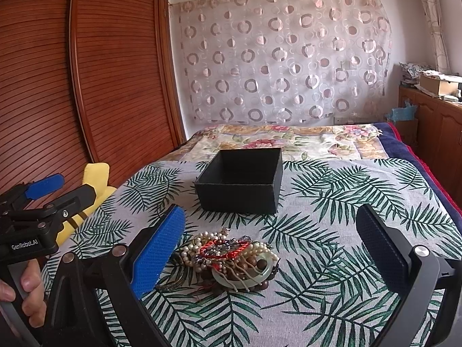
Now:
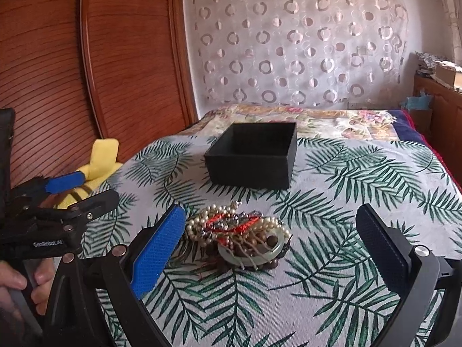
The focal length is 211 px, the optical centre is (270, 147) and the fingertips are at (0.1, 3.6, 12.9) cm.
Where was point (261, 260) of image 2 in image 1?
[252, 283]
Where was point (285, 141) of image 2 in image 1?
[271, 169]
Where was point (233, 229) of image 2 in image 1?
[225, 255]
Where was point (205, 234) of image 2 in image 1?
[199, 260]
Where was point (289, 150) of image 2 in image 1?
[275, 177]
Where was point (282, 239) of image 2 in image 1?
[271, 262]
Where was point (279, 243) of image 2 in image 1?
[268, 266]
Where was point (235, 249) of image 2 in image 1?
[228, 274]
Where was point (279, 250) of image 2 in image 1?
[269, 273]
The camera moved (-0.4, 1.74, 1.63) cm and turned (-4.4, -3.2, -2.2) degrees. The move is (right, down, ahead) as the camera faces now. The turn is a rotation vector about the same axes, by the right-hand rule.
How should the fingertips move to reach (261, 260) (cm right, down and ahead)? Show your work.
Same point in image 1: (252, 283)
Lens distortion: too large to triangulate
Estimated depth ≈ 17.5 cm
Right of the camera ≈ -0.8 cm
Down from the camera ≈ 10.4 cm
Offset = (right, down, depth) − fingertips = (-0.8, 10.4, 17.5) − (0.1, 3.6, 12.9) = (-0.9, 6.8, 4.6) cm
Between the fingers? no
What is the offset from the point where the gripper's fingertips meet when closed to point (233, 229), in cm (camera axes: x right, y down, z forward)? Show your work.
Same point in image 1: (225, 255)
Lens distortion: too large to triangulate
Estimated depth ≈ 20.5 cm
Right of the camera ≈ -3.9 cm
Down from the camera ≈ 8.5 cm
Offset = (right, down, depth) − fingertips = (-3.9, 8.5, 20.5) − (0.1, 3.6, 12.9) = (-4.0, 4.9, 7.6) cm
Between the fingers? no
